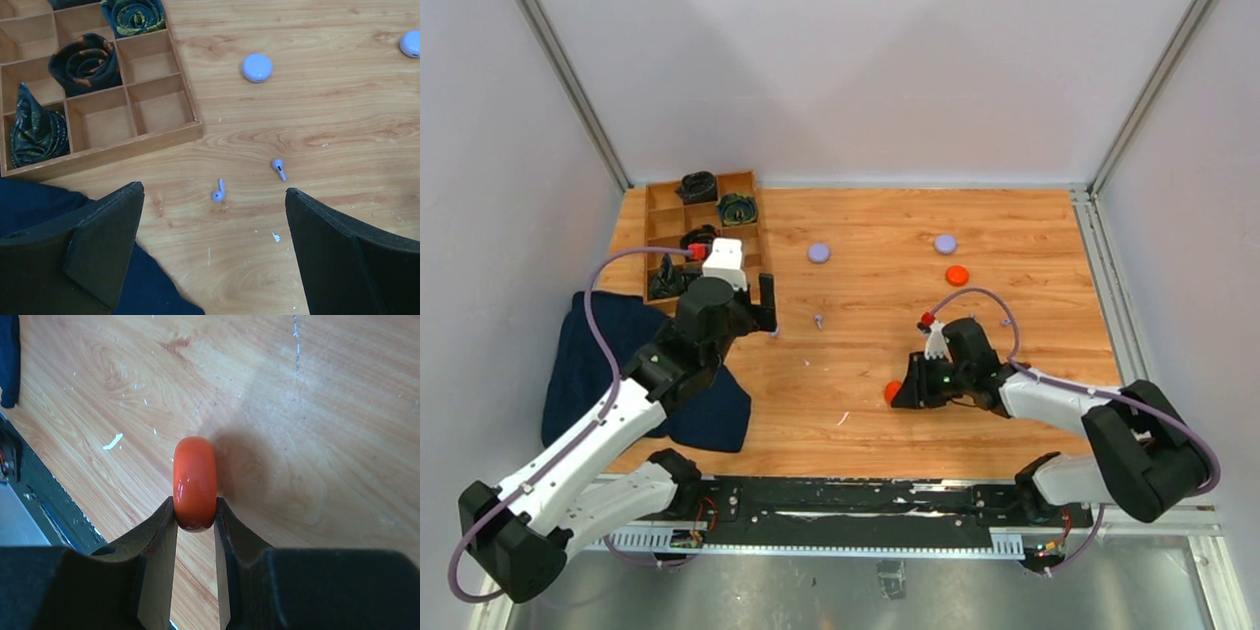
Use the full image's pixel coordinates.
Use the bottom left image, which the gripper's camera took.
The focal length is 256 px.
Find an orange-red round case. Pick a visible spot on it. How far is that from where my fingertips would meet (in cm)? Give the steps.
Where the fingertips would meet: at (197, 504), depth ≈ 14.9 cm
Orange-red round case: at (194, 482), depth ≈ 11.2 cm
Forward = object depth − fingertip depth = 11.2 − 14.9 = -3.7 cm
Right of the fingertips ≈ 0.1 cm
Down from the fingertips ≈ -1.4 cm
Total distance = √(forward² + right² + down²) = √((-3.7)² + 0.1² + (-1.4)²) = 4.0 cm
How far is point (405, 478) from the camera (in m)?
0.10
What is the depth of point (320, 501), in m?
0.12
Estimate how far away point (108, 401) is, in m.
0.20
